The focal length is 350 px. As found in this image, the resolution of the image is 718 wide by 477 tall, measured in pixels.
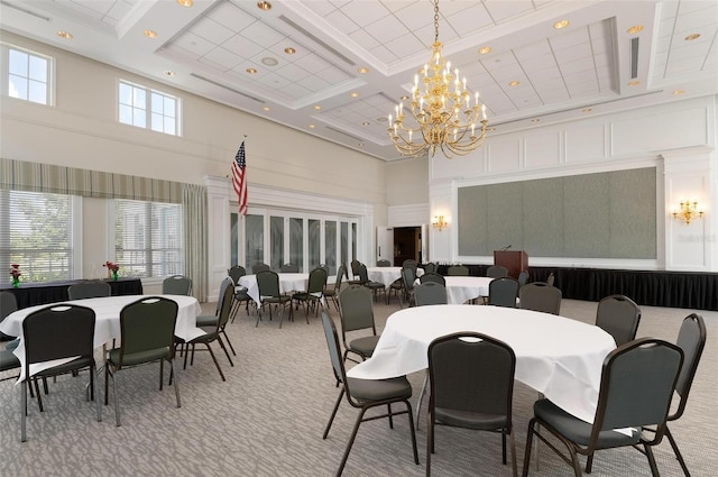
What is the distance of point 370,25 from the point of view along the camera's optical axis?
5.81 metres

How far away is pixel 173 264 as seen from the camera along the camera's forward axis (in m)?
8.10

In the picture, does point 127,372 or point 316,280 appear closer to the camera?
point 127,372

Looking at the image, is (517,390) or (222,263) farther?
(222,263)

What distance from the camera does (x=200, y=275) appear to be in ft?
27.3

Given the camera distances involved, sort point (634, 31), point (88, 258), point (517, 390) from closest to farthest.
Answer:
point (517, 390), point (634, 31), point (88, 258)

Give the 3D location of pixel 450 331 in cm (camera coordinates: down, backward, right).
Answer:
(65, -246, 64)

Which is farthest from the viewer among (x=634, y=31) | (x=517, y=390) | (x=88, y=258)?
(x=88, y=258)

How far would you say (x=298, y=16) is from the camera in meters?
5.40

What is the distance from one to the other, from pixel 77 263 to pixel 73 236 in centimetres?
51

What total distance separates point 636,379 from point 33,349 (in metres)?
3.90

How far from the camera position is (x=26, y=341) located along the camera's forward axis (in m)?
2.57

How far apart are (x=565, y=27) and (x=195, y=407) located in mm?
7326

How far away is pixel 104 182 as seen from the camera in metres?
6.90

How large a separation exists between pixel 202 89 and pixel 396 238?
9.03 meters

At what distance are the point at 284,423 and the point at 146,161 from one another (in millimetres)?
6952

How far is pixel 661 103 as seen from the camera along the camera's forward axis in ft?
27.9

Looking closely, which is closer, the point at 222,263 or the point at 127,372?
the point at 127,372

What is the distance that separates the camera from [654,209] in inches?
343

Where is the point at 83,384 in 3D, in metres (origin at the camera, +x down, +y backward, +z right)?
(1.54, -3.71, -2.91)

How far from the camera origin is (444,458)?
2.41 metres

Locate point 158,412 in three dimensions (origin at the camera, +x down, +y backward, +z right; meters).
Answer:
(1.53, -3.08, -1.76)

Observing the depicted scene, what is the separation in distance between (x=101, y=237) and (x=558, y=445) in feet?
26.4
